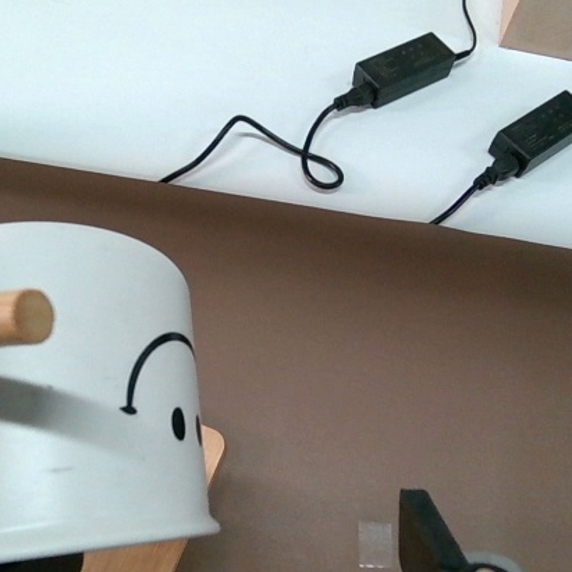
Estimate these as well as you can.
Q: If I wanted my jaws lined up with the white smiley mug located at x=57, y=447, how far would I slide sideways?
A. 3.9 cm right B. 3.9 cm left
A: B
